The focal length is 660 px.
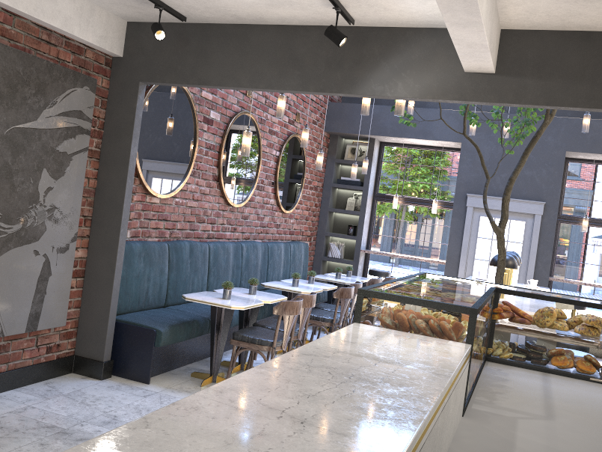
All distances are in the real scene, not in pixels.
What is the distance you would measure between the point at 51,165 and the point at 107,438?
4.14 m

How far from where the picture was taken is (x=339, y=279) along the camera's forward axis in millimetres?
9221

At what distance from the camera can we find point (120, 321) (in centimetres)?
568

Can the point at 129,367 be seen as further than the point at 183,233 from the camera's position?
No

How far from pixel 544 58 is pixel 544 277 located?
20.3 feet

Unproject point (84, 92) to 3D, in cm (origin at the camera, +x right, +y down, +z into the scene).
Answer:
(-172, -106, 519)

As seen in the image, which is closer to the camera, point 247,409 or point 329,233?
point 247,409

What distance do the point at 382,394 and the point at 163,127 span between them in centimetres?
507

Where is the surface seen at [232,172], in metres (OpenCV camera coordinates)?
(-0.83, -0.65, 7.96)

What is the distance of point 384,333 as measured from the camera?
2760mm

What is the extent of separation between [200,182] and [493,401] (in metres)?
4.81

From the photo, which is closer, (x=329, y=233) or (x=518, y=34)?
(x=518, y=34)

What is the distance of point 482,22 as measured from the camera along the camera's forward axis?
11.4 feet

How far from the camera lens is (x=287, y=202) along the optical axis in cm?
988

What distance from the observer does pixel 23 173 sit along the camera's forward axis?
467 centimetres

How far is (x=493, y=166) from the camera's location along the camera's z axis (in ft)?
33.6

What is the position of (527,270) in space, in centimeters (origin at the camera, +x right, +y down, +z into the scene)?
(337, 66, 1005)

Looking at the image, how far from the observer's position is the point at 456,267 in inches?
409

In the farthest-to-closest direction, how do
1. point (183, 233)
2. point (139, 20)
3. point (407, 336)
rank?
point (183, 233), point (139, 20), point (407, 336)

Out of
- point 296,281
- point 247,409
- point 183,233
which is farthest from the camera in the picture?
point 296,281

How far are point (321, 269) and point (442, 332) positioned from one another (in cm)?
868

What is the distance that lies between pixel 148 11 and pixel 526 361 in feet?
12.2

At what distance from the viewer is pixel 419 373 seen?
209cm
